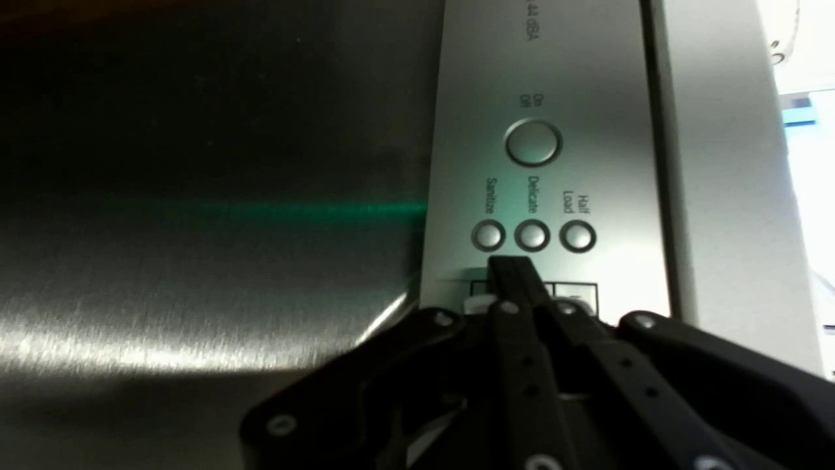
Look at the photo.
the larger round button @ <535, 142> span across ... 2.2 cm.
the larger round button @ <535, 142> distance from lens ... 19.8 cm.
